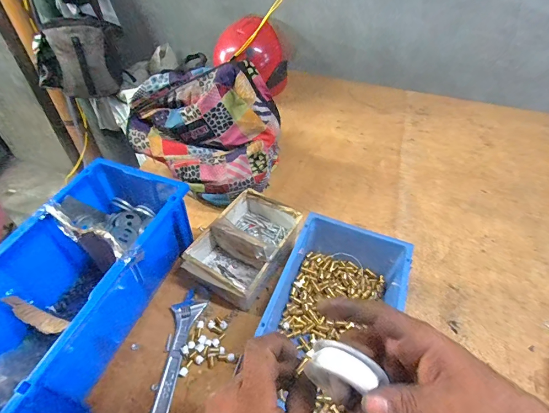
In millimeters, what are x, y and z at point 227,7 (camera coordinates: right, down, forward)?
(-174, -741, 1221)

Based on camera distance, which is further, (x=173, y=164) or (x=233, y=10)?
(x=233, y=10)

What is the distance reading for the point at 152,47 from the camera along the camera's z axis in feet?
4.451

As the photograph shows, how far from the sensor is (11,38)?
1.368 m

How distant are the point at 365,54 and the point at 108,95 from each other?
1001mm

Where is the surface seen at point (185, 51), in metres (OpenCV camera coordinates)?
(-0.369, -0.643, 1.356)

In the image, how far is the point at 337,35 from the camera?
1.192 meters

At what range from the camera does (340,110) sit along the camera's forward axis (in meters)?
1.090

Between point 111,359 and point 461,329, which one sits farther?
point 461,329

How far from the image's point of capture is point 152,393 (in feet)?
1.740

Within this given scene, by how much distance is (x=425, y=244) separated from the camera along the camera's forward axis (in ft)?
2.441

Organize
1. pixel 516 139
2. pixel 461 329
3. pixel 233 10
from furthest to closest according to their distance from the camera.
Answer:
pixel 233 10, pixel 516 139, pixel 461 329

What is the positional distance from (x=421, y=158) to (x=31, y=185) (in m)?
2.106

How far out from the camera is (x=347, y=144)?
3.206 ft

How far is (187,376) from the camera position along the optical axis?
54.3 centimetres

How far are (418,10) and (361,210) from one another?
739mm

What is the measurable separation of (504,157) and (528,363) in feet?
2.107

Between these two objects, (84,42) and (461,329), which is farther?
(84,42)

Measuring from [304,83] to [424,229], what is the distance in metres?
0.753

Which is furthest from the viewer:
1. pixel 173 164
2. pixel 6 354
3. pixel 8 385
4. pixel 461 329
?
pixel 173 164

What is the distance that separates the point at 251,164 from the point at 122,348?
0.428m

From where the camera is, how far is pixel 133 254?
50.2 centimetres

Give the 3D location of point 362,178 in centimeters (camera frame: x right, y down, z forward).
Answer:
(24.2, -7.6, 89.6)
